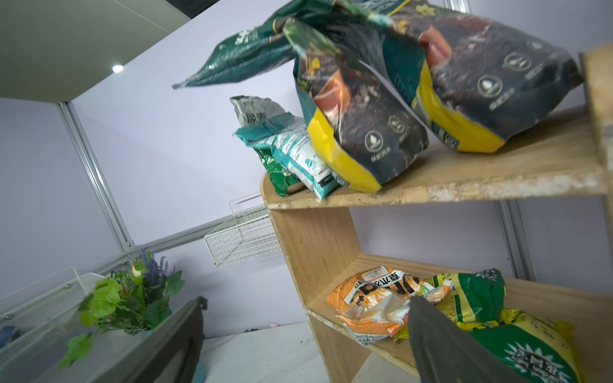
Distance from the fingertips to the bag at (254, 109): 39 centimetres.
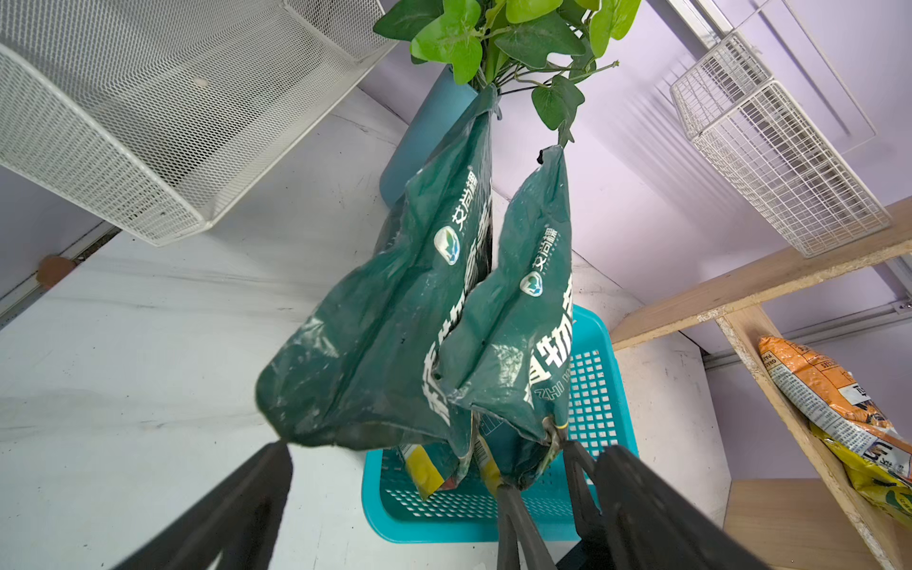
Distance from the fingertips to the teal basket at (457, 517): 22 centimetres.
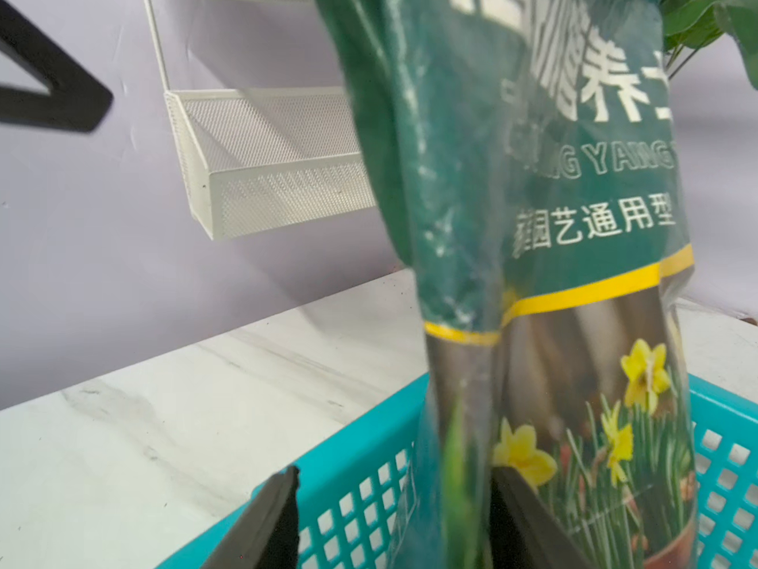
Distance from the fingertips to the dark green fertilizer bag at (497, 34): 10 centimetres.
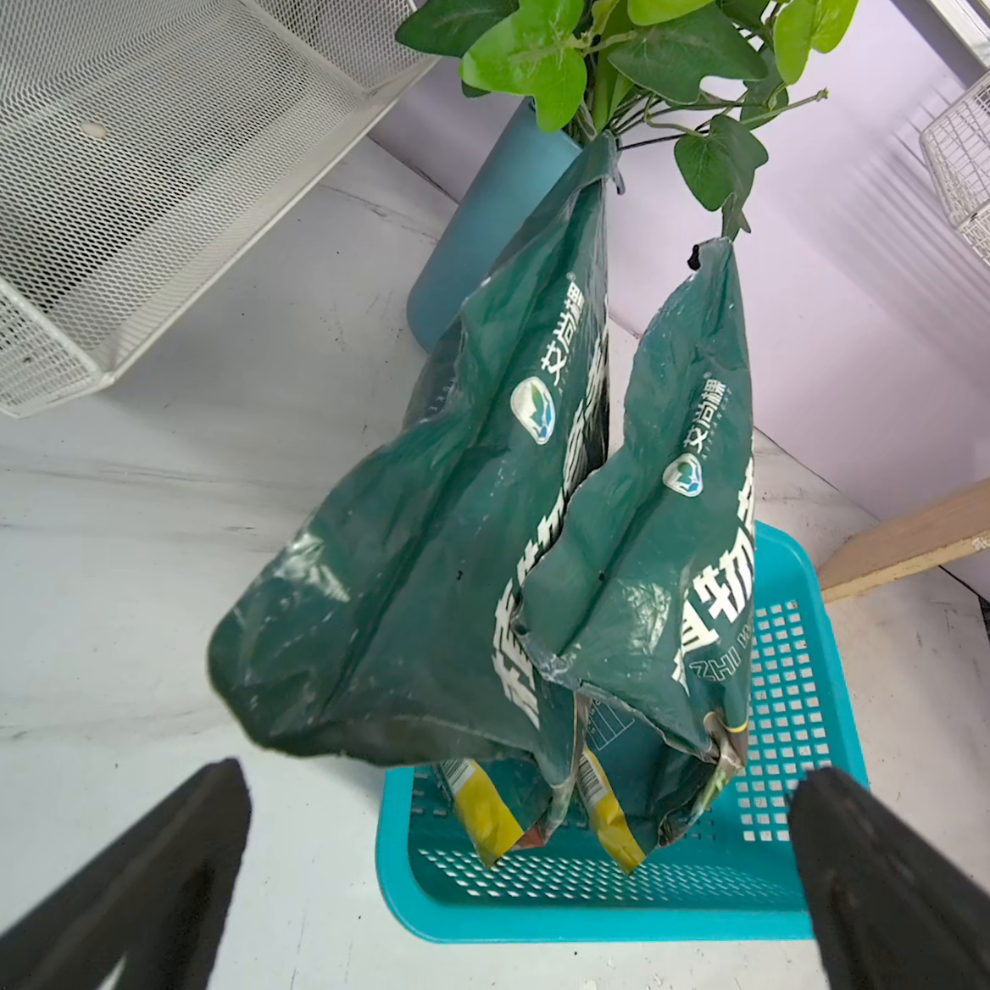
Distance from the fingertips to the teal basket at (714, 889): 32 centimetres.
